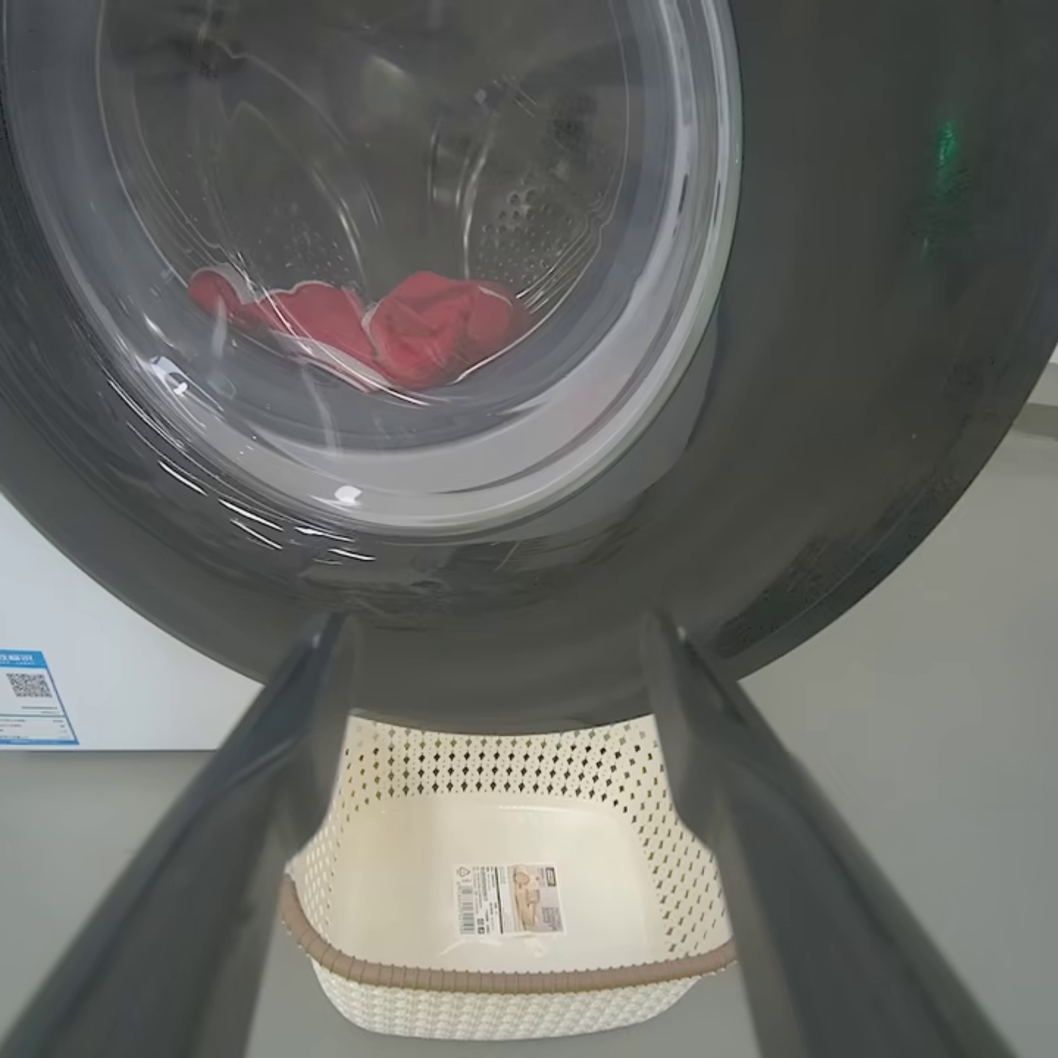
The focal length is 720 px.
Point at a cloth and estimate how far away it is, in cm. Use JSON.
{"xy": [404, 343], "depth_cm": 47.8}
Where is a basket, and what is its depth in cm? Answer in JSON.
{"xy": [503, 908], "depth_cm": 55.2}
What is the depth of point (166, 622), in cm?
40.2
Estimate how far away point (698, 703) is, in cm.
8.3
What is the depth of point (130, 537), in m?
0.406
